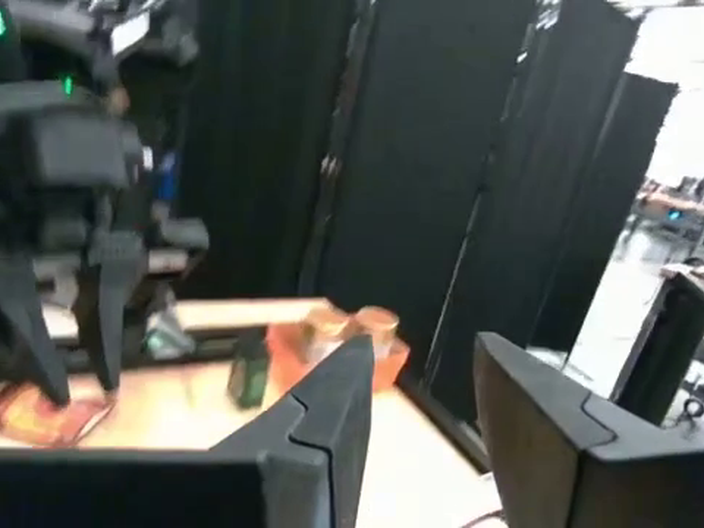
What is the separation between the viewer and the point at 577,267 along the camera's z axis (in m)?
2.559

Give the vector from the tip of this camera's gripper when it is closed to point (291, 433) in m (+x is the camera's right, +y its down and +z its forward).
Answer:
(-0.024, 0.003, -0.047)

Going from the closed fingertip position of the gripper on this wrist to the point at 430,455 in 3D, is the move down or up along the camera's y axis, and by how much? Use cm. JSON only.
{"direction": "down", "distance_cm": 22.3}

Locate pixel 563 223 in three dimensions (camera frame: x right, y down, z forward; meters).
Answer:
(0.796, -0.151, 1.740)

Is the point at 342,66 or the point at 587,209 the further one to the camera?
the point at 587,209

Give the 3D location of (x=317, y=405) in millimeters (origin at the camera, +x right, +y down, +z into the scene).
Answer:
(-5, 21, 69)

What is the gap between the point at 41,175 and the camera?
230mm

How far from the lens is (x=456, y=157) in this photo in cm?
143.3

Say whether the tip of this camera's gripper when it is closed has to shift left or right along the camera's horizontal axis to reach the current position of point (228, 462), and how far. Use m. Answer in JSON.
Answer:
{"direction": "left", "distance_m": 0.025}

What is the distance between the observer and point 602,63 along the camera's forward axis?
151.4 cm

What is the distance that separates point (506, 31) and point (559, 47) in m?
0.214

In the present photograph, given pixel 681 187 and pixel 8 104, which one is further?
pixel 681 187

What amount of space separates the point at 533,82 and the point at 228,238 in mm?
1037

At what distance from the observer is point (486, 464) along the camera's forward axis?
1.907 feet

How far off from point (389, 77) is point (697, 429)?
8.573 feet

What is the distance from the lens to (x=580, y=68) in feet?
4.855

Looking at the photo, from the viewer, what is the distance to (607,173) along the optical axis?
7.657ft

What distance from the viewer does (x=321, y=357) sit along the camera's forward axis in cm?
62.0

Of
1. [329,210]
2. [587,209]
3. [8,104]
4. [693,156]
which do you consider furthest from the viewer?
[693,156]

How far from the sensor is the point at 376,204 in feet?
4.623

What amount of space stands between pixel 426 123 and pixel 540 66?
41.6 cm

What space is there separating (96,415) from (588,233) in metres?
2.501

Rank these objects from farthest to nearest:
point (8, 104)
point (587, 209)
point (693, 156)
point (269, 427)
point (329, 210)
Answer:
point (693, 156) > point (587, 209) > point (329, 210) > point (8, 104) > point (269, 427)

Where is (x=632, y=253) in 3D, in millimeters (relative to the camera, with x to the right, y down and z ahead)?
(2651, -103, 4331)

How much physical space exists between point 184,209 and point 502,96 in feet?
3.272

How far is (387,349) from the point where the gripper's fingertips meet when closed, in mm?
584
